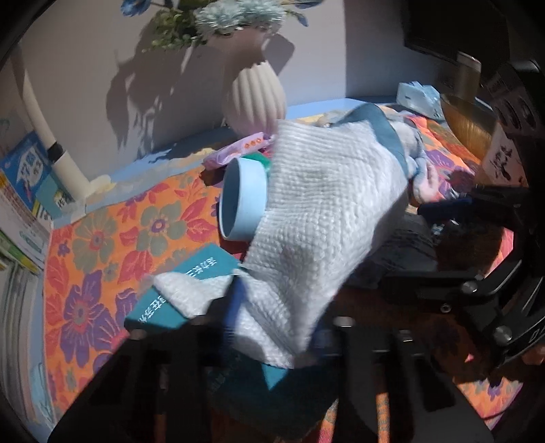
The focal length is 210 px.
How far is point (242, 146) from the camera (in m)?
0.238
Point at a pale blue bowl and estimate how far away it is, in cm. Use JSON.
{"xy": [243, 200], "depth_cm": 13.6}
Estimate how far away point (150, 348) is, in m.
0.061
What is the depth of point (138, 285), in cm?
16.5
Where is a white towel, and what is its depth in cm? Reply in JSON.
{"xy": [337, 196], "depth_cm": 10.8}
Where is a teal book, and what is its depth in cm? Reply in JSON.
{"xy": [154, 316], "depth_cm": 9.9}
